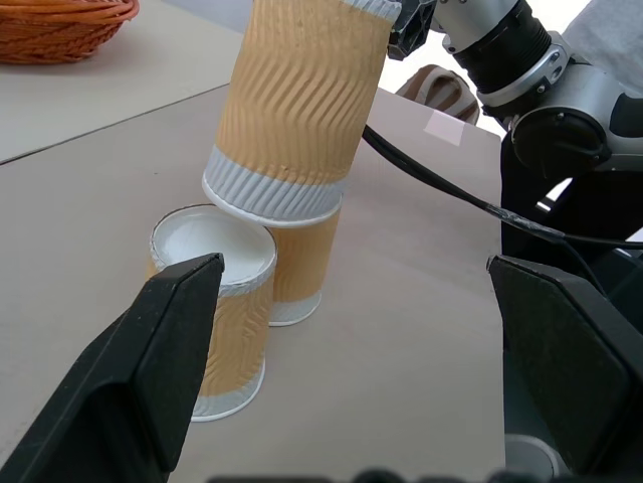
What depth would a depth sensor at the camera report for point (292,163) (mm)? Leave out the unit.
151

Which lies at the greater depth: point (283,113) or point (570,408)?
point (283,113)

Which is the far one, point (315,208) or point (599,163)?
point (599,163)

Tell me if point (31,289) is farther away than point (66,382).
yes

